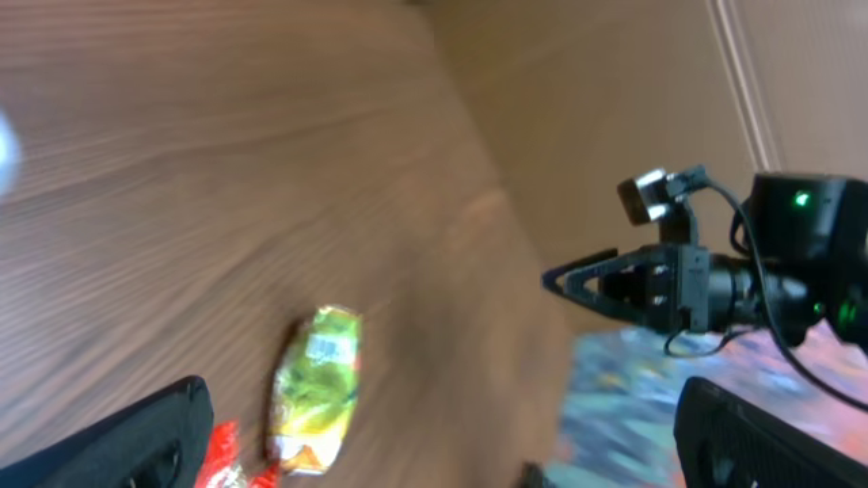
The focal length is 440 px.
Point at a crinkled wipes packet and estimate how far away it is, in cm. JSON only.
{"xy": [315, 393], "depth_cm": 35.5}
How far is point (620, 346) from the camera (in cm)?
102.3
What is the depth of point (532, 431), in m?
0.714
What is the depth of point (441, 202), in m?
0.691
